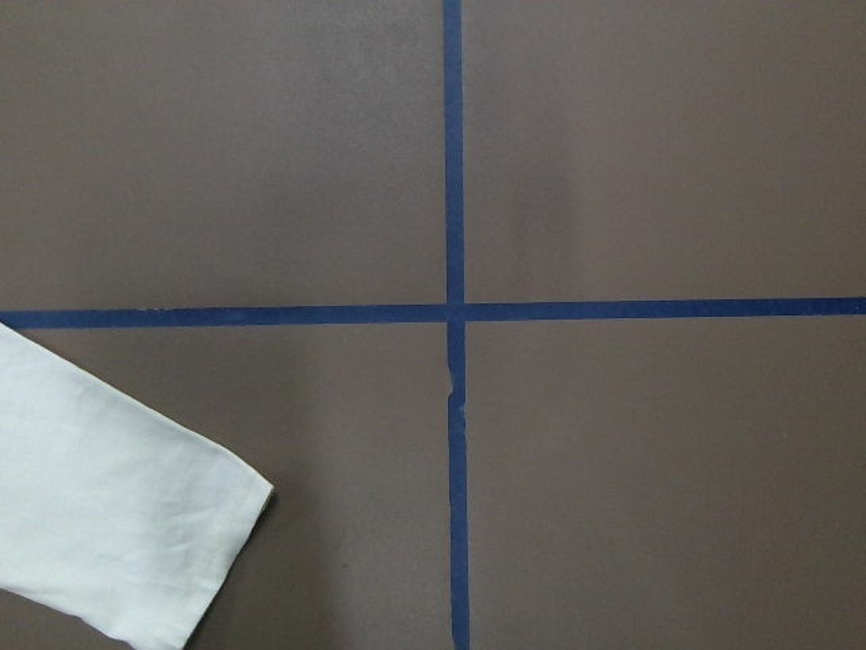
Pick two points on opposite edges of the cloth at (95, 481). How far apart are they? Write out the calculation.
Actual size: about 12.2 cm
Endpoints: (31, 599), (139, 403)
Apparent size = sqrt((139 - 31)^2 + (599 - 403)^2) = 224 px
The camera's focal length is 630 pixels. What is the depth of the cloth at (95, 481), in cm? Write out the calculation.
Depth = focal length * actual size / apparent size = 630 * 12.2 / 224 = 34.3 cm
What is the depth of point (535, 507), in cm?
35.3
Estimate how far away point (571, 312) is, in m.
0.352
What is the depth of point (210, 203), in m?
0.341
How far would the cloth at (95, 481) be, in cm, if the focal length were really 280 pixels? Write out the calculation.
Depth = focal length * actual size / apparent size = 280 * 12.2 / 224 = 15.2 cm
